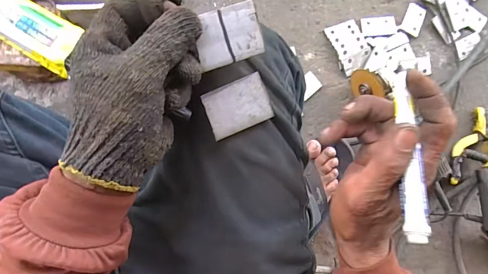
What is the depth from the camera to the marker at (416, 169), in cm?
22.5
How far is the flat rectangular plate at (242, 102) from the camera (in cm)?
26.4
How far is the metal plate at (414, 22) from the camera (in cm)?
68.5
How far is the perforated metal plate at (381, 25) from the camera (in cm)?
67.2
